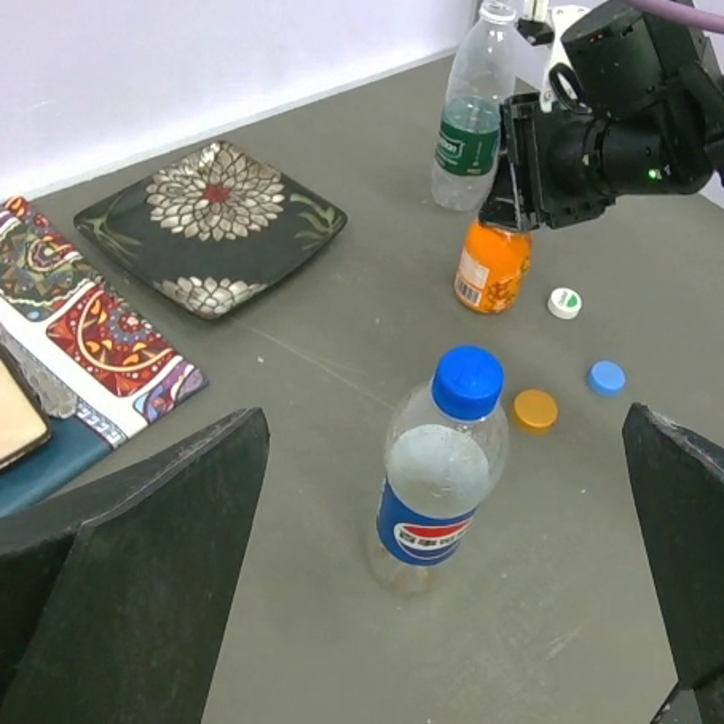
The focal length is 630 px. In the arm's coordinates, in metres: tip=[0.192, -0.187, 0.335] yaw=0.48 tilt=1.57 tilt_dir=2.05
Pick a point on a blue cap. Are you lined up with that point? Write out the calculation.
Blue cap: at (468, 381)
Going straight down, the gripper lands at: (371, 697)
Error right in the picture ≈ 0.023 m
Error up in the picture ≈ 0.078 m
Picture right, in the arm's axes = (cos(yaw), sin(yaw)) = (cos(0.48), sin(0.48)) = (0.887, 0.462)
Picture up, in the arm's axes = (-sin(yaw), cos(yaw)) = (-0.462, 0.887)
Move = error right · picture right + error up · picture up = 0.023 · (0.887, 0.462) + 0.078 · (-0.462, 0.887) = (-0.016, 0.080) m
Goal = tip + move = (0.192, -0.187) + (-0.016, 0.080) = (0.176, -0.107) m
Distance to move = √((-0.016)² + 0.080²) = 0.082 m
Lined up (within 0.02 m)? 0.082 ≥ 0.02, so no
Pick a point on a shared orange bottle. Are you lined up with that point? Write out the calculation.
Shared orange bottle: at (491, 270)
Going straight down, the gripper lands at: (371, 697)
Error right in the picture ≈ 0.079 m
Error up in the picture ≈ 0.331 m
Picture right, in the arm's axes = (cos(yaw), sin(yaw)) = (cos(0.48), sin(0.48)) = (0.887, 0.462)
Picture up, in the arm's axes = (-sin(yaw), cos(yaw)) = (-0.462, 0.887)
Move = error right · picture right + error up · picture up = 0.079 · (0.887, 0.462) + 0.331 · (-0.462, 0.887) = (-0.083, 0.330) m
Goal = tip + move = (0.192, -0.187) + (-0.083, 0.330) = (0.109, 0.143) m
Distance to move = √((-0.083)² + 0.330²) = 0.340 m
Lined up (within 0.02 m)? 0.340 ≥ 0.02, so no
